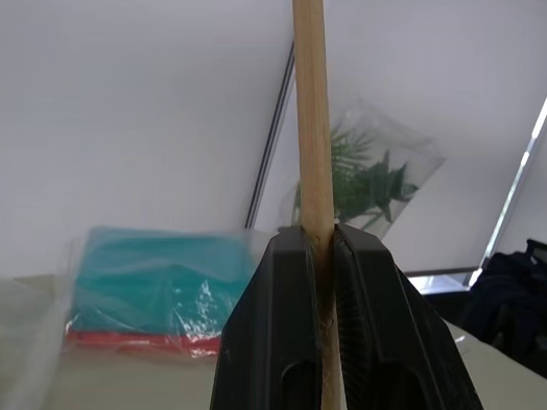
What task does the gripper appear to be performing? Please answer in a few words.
Holding a wooden stick upright
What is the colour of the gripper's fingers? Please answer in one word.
Black
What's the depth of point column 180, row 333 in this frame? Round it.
~45 centimetres
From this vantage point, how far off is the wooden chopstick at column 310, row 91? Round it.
~10 centimetres
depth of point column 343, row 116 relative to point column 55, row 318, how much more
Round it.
~26 centimetres
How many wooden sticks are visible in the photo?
One stick
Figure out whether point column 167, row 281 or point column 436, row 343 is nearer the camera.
Point column 436, row 343
